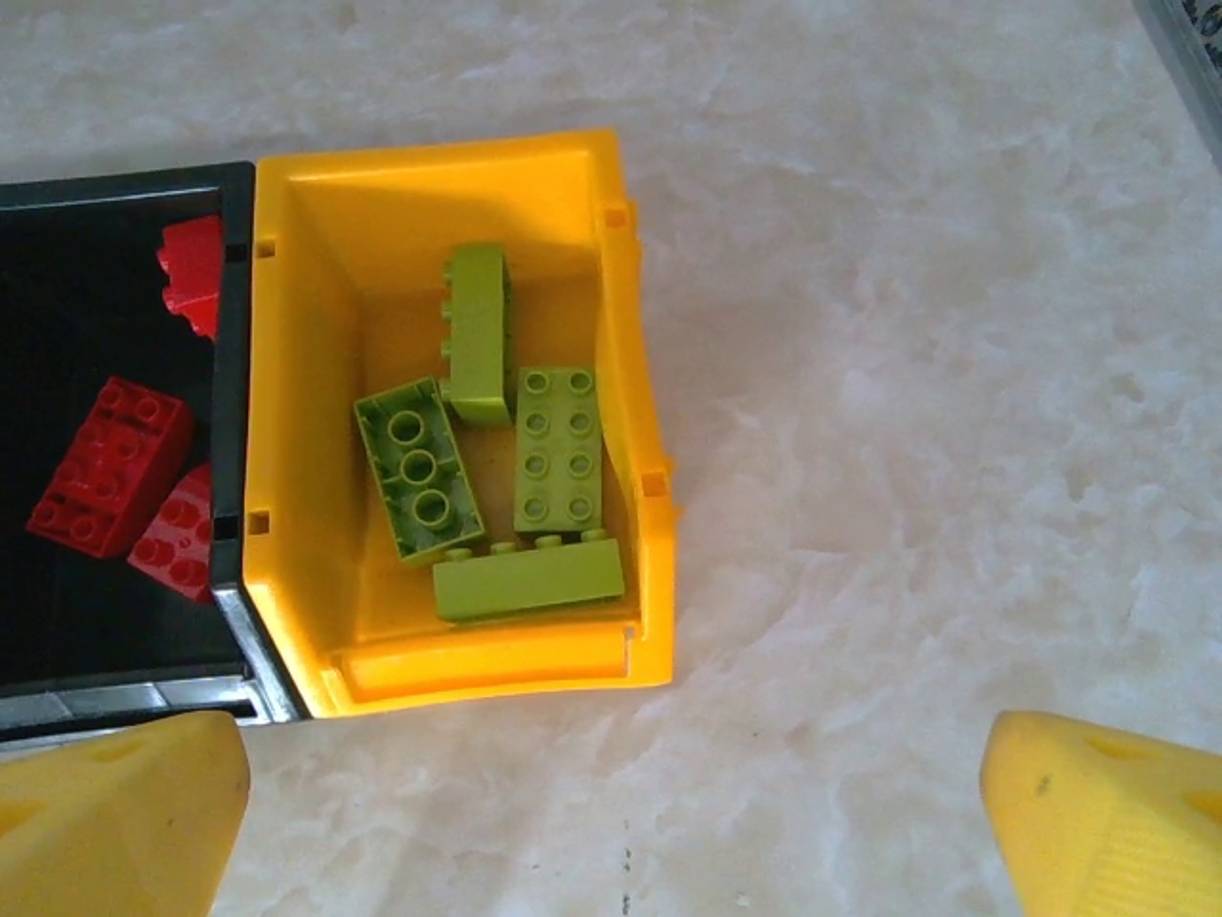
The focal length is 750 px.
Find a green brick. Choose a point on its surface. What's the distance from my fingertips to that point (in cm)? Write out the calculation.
Where the fingertips would meet: at (616, 750), depth ≈ 9.3 cm
Green brick: at (558, 472), depth ≈ 27.4 cm
Ahead = object depth - fingertip depth = 27.4 - 9.3 = 18.1 cm
Right of the fingertips ≈ -2.0 cm
Down from the fingertips ≈ -3.3 cm
Straight-line distance = √(ahead² + right² + down²) = √(18.1² + (-2.0)² + (-3.3)²) = 18.5 cm
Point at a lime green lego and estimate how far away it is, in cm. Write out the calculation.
Position in the image: (405, 425)
Opposite edges: (378, 485), (460, 458)
Size in the image = √((460 - 378)² + (485 - 458)²) = 86 px
True size ≈ 3.1 cm
Distance = focal length · true size / size in the image = 750 · 3.1 / 86 = 27.0 cm
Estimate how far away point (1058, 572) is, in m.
0.286
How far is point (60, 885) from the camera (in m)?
0.064
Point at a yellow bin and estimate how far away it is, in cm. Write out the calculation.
Position in the image: (358, 230)
Opposite edges: (427, 148), (472, 696)
Size in the image = √((472 - 427)² + (696 - 148)²) = 550 px
True size ≈ 18.0 cm
Distance = focal length · true size / size in the image = 750 · 18.0 / 550 = 24.5 cm
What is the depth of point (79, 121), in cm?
34.6
